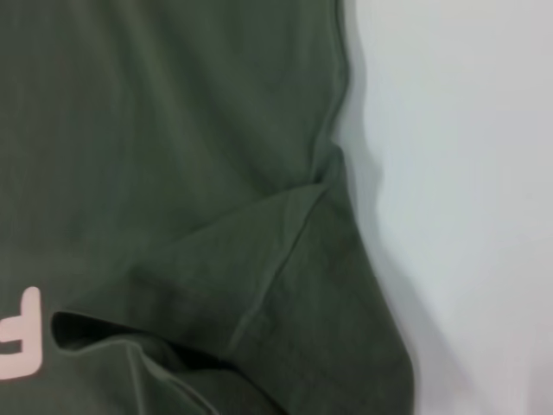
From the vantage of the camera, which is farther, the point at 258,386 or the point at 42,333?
the point at 42,333

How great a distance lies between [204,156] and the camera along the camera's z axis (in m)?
0.27

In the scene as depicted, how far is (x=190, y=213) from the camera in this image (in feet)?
0.88

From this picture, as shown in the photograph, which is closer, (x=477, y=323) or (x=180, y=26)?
(x=477, y=323)

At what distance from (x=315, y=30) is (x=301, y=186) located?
0.08 meters

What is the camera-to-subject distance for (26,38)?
13.05 inches

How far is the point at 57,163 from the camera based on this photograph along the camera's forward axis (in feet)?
1.00

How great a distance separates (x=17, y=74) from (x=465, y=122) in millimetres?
266

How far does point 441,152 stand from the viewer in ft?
0.78

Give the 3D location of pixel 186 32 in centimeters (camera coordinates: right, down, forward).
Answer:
(-5.3, -9.7, 29.1)

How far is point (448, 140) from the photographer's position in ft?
0.78

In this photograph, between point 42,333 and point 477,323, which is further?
point 42,333

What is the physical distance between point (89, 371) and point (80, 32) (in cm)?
19.6

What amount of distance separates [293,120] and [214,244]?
72 millimetres

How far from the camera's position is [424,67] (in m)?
0.25

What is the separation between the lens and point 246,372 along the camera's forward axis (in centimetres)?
24.4

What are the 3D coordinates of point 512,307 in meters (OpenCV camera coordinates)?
(0.095, 0.040, 0.217)

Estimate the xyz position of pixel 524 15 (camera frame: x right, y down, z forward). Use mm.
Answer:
(108, -86, 237)

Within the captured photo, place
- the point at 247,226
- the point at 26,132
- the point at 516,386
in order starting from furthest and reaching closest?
the point at 26,132
the point at 247,226
the point at 516,386

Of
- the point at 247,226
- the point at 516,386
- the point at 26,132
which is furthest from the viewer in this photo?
the point at 26,132

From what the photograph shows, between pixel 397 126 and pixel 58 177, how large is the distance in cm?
19.3

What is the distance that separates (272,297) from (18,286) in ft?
0.51

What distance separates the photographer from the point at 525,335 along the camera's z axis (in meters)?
0.21
